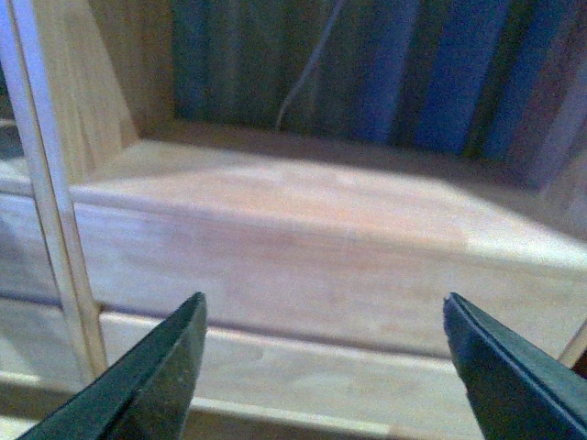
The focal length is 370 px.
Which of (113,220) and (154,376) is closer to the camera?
(154,376)

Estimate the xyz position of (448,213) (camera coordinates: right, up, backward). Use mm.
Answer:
(173, 13, -409)

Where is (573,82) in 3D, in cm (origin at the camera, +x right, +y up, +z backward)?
(34.7, 17.7, -44.9)

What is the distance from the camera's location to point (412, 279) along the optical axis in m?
0.36

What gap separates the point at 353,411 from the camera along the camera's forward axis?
0.48m

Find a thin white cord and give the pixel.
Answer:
(307, 64)

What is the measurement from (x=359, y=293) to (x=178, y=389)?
31.5 centimetres

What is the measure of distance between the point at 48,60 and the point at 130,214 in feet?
0.48

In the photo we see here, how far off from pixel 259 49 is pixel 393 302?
0.46 meters

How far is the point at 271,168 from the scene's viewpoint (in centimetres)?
46.7

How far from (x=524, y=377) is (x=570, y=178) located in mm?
472

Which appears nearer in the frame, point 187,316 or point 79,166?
point 187,316

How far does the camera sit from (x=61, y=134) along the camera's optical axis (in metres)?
0.33

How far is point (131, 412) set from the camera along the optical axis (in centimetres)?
6.3

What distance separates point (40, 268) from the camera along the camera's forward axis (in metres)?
0.41

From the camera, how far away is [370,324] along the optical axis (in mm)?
400

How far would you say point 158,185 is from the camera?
38.0 centimetres
